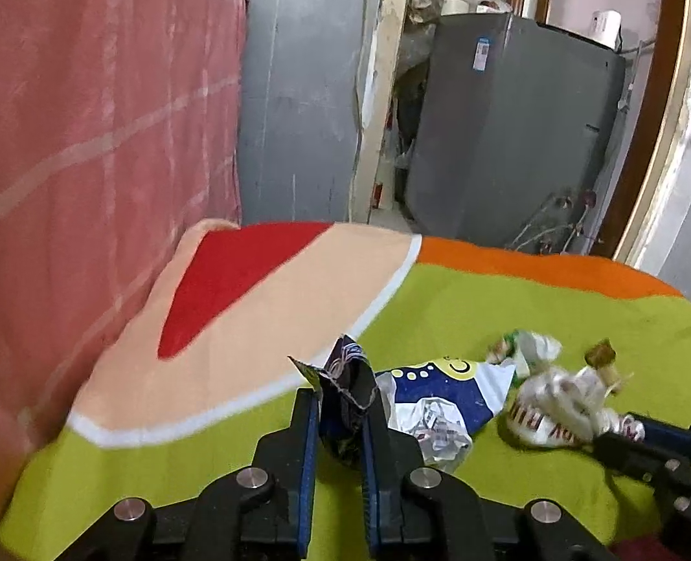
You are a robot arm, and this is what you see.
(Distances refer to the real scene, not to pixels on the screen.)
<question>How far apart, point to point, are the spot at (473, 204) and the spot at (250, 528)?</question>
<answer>1.157 m</answer>
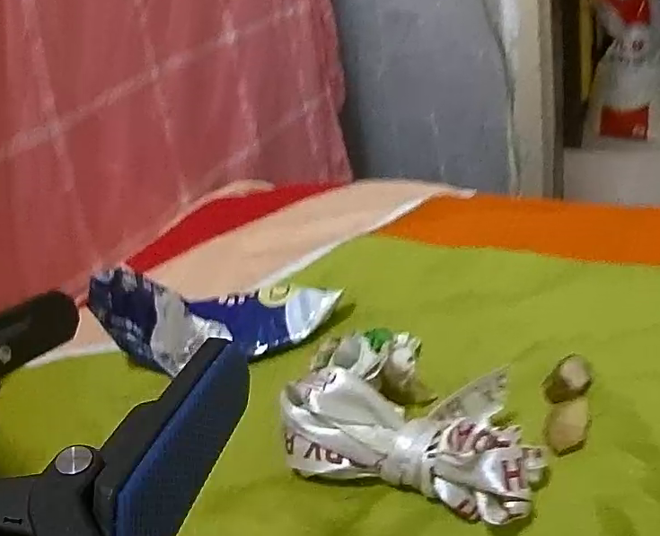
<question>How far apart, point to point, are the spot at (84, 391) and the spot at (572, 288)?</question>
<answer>0.238 m</answer>
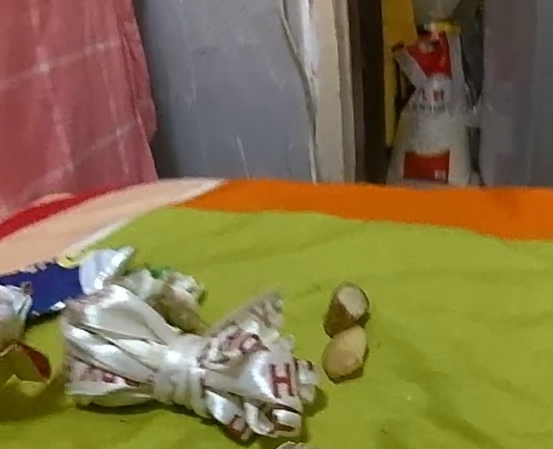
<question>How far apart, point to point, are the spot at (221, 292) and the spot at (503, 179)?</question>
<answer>1.135 m</answer>
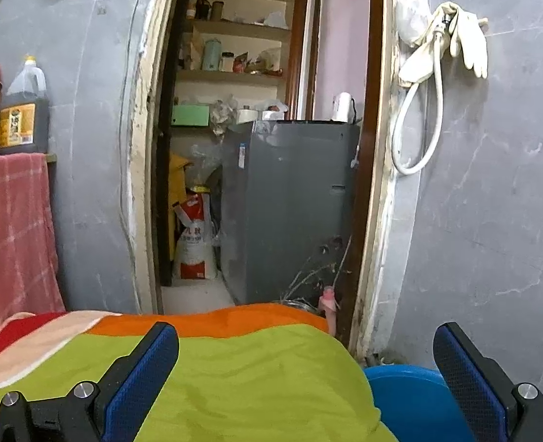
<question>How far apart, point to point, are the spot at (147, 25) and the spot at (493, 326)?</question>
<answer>1.165 m</answer>
